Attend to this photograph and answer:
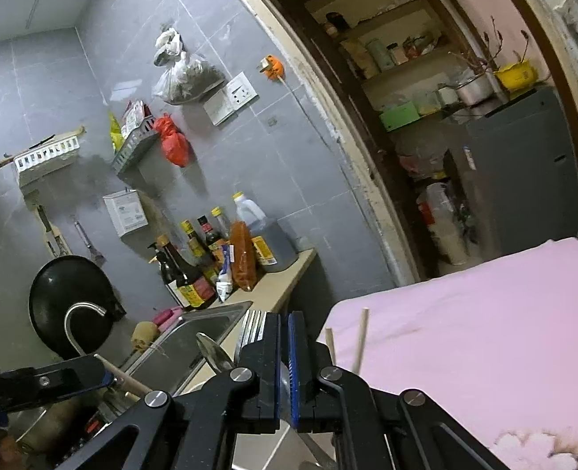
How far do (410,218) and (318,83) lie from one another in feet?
3.293

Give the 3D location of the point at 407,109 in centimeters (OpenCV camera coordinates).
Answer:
(75.2, -79.7, 147.7)

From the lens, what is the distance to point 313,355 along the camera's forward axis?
3.51 inches

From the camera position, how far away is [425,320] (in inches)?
12.43

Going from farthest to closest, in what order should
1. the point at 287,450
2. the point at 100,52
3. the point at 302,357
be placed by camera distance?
1. the point at 100,52
2. the point at 287,450
3. the point at 302,357

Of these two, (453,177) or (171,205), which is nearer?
(171,205)

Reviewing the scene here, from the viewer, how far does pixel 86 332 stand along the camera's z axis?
606 millimetres

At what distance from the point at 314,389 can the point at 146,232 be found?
1.023m

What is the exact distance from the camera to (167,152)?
0.776 metres

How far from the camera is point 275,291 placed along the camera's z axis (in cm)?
67.0

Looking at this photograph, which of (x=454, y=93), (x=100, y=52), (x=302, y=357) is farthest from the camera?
(x=454, y=93)

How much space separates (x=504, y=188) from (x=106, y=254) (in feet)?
4.795

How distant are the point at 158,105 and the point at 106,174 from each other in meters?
0.335

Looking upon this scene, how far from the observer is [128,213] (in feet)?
2.737

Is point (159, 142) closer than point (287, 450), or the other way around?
point (287, 450)

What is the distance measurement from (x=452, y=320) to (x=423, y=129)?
1682 mm

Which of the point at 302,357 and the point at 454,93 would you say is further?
the point at 454,93

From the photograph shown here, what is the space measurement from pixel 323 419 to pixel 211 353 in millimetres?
167

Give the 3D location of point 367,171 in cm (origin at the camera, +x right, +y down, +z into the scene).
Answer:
(20.2, -16.3, 66.4)

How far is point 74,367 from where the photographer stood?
0.102m

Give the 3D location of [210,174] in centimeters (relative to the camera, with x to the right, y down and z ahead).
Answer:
(-25.3, -19.9, 85.0)

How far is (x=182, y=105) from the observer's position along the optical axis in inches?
30.28

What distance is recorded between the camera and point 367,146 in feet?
2.278
